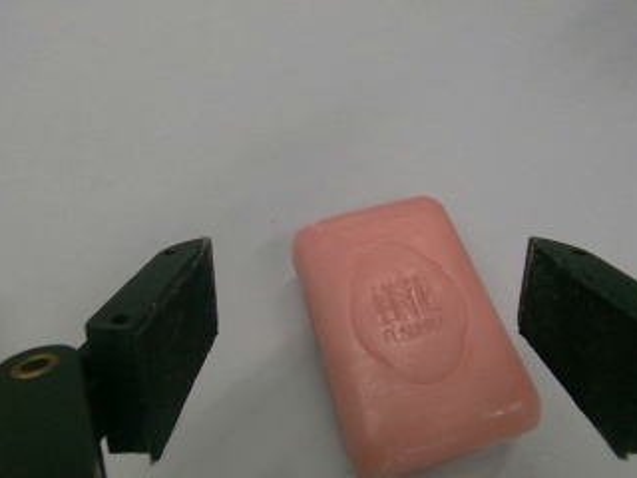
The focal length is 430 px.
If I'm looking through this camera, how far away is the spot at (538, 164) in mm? 183 millimetres
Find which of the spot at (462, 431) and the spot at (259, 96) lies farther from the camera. The spot at (259, 96)
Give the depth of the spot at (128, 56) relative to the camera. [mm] 227 millimetres
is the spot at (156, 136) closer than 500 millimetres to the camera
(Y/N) Y
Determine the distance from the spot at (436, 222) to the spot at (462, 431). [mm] 61 millimetres
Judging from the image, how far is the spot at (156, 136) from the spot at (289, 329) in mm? 112 millimetres
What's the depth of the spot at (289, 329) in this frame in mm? 150 millimetres
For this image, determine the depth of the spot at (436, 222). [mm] 138 millimetres
